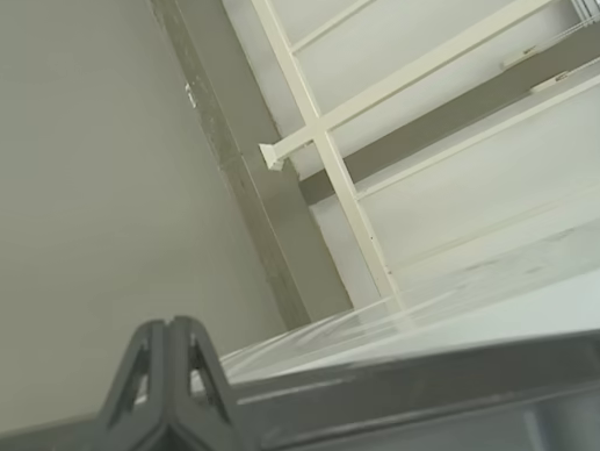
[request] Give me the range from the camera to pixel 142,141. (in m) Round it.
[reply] 1.09 m
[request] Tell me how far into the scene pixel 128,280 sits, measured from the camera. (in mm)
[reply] 903 mm
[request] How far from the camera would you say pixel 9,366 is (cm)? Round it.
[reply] 67 cm
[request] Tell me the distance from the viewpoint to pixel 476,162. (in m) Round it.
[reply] 1.30 m
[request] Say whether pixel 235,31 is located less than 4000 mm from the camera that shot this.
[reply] Yes
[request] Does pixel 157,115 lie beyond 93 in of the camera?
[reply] No
